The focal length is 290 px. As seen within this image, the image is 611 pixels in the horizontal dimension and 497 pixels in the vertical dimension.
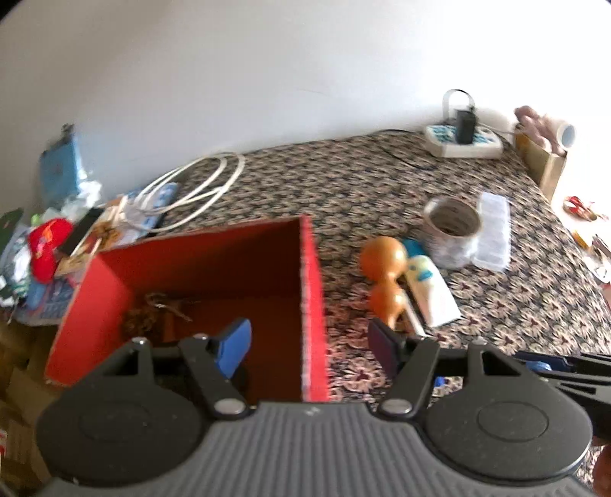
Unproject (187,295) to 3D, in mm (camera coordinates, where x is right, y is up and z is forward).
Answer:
(-179, -58, 370)

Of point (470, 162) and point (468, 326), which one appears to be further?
point (470, 162)

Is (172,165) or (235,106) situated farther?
(172,165)

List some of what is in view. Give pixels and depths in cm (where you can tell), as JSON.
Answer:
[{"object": "patterned cloth", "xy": [496, 306], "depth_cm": 29.8}, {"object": "white cable", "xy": [198, 183]}, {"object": "red open box", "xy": [214, 268], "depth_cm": 32.5}]

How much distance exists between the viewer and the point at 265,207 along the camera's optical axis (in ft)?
1.620

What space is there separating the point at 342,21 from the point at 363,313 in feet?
1.804

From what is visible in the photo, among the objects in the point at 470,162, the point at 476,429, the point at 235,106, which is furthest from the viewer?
the point at 235,106

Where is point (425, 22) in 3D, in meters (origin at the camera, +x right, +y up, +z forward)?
(0.232, 0.482, 0.410)

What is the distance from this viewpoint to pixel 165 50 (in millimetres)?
455

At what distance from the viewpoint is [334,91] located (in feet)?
1.820

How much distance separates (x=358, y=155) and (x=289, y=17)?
339 millimetres

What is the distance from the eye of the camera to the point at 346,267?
0.380m

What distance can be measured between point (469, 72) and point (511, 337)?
22.34 inches

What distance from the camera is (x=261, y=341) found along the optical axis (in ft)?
1.053

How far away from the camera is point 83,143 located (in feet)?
1.950

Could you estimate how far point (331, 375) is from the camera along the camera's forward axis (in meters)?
0.286

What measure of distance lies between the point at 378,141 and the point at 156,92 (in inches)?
21.66

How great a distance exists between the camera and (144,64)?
47.0 cm
